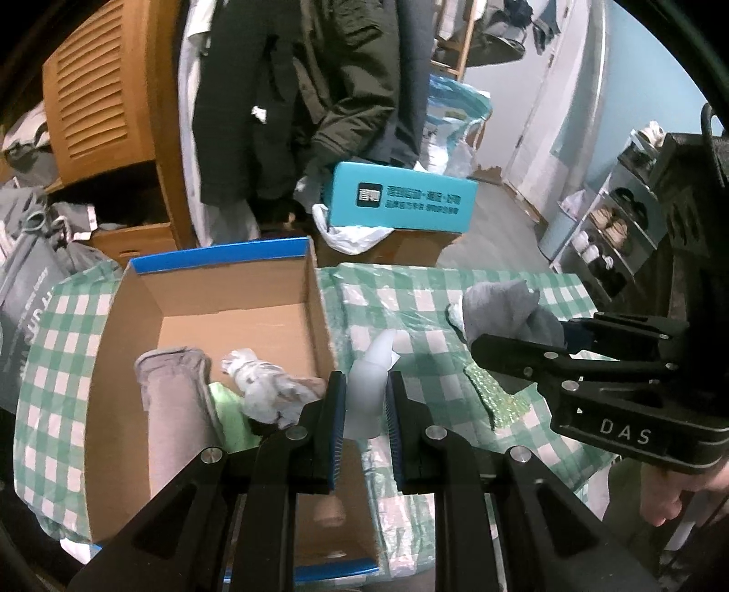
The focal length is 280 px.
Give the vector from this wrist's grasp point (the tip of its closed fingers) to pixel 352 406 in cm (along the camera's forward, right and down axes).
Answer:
(-1.2, -0.4, 0.9)

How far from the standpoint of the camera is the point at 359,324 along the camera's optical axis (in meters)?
0.353

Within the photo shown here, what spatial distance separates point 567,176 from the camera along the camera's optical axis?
45.25 inches

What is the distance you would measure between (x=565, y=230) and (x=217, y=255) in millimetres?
1466

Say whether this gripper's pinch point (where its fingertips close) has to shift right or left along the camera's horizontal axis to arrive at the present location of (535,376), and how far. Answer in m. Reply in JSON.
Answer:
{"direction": "right", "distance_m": 0.077}

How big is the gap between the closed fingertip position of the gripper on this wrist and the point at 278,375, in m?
0.108

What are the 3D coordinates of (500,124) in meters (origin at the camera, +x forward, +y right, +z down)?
(1.341, 0.877, -1.171)

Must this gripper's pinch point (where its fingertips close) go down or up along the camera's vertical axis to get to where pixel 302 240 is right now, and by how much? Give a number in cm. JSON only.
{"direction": "up", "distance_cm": 10.6}

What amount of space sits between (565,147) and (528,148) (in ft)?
0.950

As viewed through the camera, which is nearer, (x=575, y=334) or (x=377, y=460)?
(x=575, y=334)

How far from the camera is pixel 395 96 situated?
1.330ft

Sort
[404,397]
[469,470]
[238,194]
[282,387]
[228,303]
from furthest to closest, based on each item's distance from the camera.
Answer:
[238,194] > [228,303] > [282,387] > [404,397] > [469,470]

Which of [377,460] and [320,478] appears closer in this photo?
[320,478]

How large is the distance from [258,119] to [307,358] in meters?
0.482

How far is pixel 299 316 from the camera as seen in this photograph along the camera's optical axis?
357 mm

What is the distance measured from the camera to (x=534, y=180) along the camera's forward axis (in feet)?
4.810

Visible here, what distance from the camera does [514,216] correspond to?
148.2cm

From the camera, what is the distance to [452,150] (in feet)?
1.850

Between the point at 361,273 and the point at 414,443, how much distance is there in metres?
0.339

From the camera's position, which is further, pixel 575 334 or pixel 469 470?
pixel 575 334

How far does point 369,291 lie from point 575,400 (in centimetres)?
33.2

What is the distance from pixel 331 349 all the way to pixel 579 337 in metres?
0.174

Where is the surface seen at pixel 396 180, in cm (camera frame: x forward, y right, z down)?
(53.1, 7.0, -26.1)

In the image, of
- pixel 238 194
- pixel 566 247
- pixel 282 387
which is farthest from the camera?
pixel 566 247

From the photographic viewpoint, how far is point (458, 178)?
1.861ft

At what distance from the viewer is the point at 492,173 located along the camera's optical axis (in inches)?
65.62

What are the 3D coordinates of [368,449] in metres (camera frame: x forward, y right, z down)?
(0.258, 0.006, 0.145)
